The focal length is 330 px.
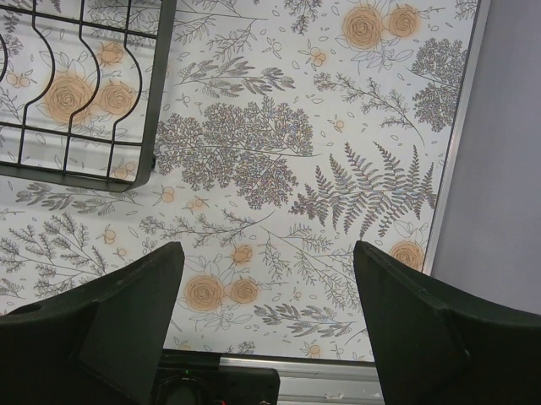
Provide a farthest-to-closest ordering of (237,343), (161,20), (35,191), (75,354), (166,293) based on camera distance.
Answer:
(237,343) → (35,191) → (161,20) → (166,293) → (75,354)

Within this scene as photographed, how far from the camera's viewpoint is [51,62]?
28.9cm

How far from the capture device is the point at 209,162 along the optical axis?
31.8cm

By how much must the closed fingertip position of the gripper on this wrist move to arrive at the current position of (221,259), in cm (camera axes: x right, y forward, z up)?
(-4.9, 18.5, -3.4)

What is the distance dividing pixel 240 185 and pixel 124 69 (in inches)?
5.81

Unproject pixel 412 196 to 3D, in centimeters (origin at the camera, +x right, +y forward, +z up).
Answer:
(14.8, 34.7, 1.0)

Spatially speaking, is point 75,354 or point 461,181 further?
point 461,181

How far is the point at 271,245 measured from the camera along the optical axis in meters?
0.337

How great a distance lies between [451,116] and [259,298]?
273 mm

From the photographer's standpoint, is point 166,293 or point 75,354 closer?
point 75,354

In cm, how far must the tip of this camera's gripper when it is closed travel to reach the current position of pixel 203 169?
18.8

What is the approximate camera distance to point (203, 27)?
299 millimetres

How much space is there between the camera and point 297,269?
345mm

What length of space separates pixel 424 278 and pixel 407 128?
0.273 m

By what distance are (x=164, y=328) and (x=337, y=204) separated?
9.69 inches

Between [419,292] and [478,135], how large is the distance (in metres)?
0.326

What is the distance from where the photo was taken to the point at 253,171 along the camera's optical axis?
32.4cm

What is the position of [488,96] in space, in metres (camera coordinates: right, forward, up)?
(0.222, 0.336, 0.112)

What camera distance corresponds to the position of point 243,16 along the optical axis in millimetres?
301

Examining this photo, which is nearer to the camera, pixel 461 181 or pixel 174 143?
pixel 174 143

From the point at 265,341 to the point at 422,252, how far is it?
0.194 metres

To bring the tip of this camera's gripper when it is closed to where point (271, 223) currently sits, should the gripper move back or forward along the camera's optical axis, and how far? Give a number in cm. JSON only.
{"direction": "forward", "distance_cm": 18.5}

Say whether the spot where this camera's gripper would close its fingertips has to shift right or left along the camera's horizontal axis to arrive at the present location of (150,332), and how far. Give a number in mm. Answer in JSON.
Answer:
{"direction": "left", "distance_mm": 38}

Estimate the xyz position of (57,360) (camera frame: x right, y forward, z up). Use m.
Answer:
(-0.040, 0.062, -0.029)

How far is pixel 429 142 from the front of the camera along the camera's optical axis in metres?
0.340

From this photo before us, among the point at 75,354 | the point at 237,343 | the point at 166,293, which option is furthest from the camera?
the point at 237,343

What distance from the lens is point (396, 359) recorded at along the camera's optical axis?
9.9cm
